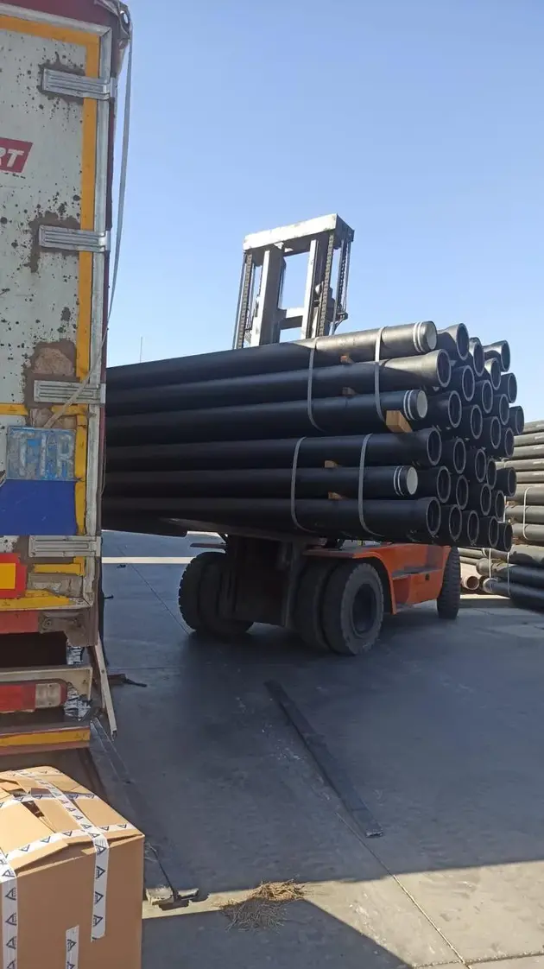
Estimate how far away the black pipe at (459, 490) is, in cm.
635.9
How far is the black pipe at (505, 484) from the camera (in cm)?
735.9
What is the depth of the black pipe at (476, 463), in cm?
662.5
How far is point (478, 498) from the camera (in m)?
6.824
